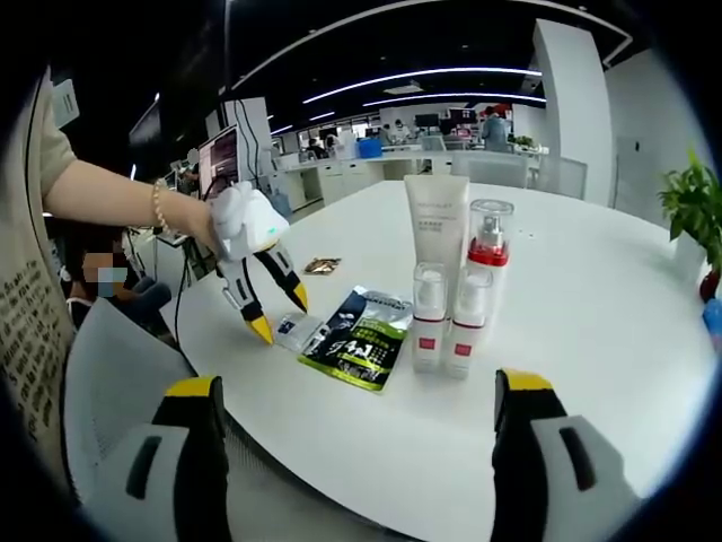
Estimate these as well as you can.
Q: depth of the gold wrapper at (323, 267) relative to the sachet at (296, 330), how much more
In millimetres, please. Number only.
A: 151
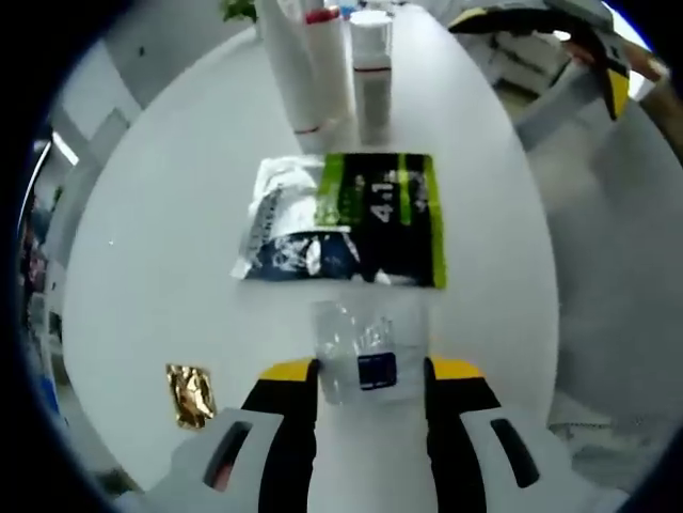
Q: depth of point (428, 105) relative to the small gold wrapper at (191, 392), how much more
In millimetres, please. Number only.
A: 83
